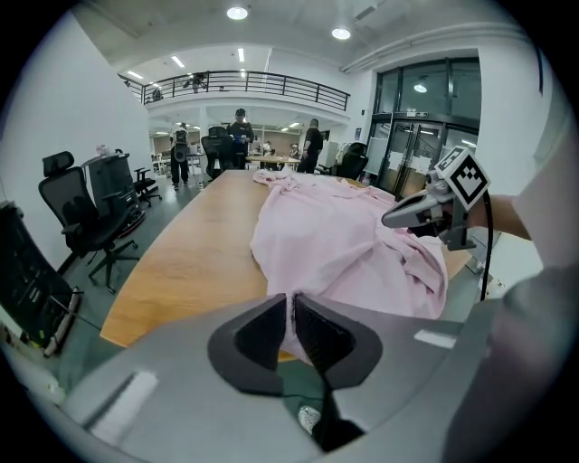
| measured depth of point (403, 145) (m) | 2.82 |
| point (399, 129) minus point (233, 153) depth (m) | 0.74 |
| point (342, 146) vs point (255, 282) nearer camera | point (255, 282) |
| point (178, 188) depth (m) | 2.82 |
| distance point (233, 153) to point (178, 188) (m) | 1.97 |
